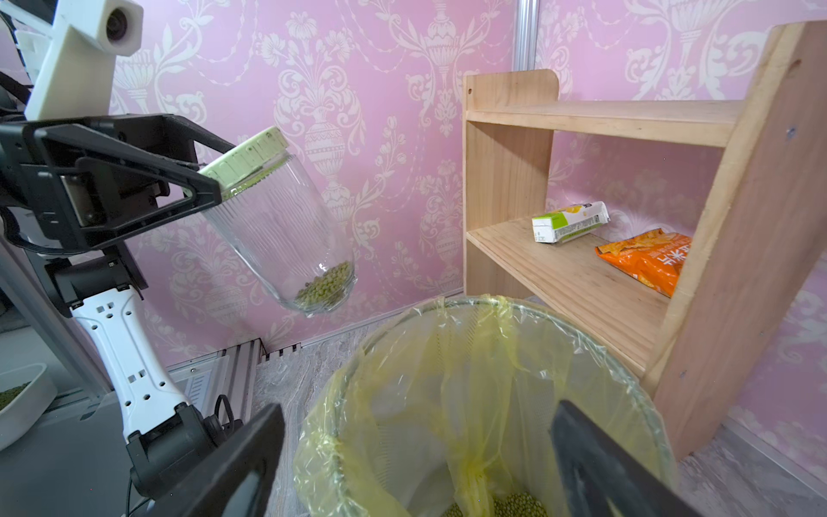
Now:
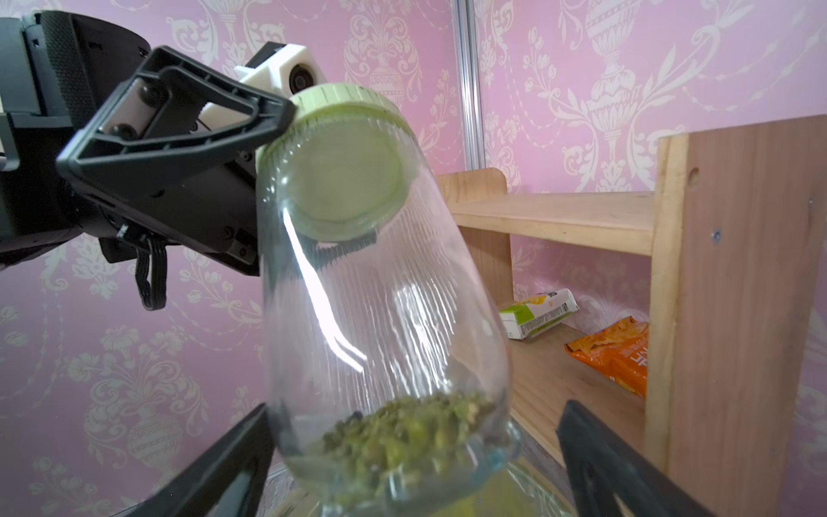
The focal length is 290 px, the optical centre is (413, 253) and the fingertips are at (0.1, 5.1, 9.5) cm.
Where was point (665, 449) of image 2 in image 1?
[686, 310]
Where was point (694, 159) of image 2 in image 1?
[801, 50]
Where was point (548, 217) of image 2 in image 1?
[621, 117]
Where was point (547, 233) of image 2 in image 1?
[619, 129]
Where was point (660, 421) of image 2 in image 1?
[689, 287]
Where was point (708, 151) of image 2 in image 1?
[816, 43]
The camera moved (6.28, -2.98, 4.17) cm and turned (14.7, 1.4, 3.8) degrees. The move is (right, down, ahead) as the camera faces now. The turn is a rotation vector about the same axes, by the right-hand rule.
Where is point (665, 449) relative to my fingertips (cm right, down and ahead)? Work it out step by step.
In image 1: (686, 310)
Lens distortion: small, but non-square pixels can throw off triangulation
Depth by eye ≈ 19.1 cm
Right of the camera ≈ 16.6 cm
Down from the camera ≈ 12.1 cm
Offset = (right, down, depth) - fingertips = (16.6, 12.1, 19.1) - (0.1, 5.1, 9.5) = (16.5, 7.0, 9.6) cm
Is that point where the fingertips would close? no
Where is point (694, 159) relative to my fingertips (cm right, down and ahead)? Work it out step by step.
In image 1: (801, 50)
Lens distortion: small, but non-square pixels can throw off triangulation
Depth by eye ≈ 15.3 cm
Right of the camera ≈ 14.9 cm
Down from the camera ≈ -4.7 cm
Offset = (right, down, depth) - fingertips = (14.9, -4.7, 15.3) - (0.1, 5.1, 9.5) = (14.8, -9.8, 5.8) cm
Is that point where the fingertips would close? no
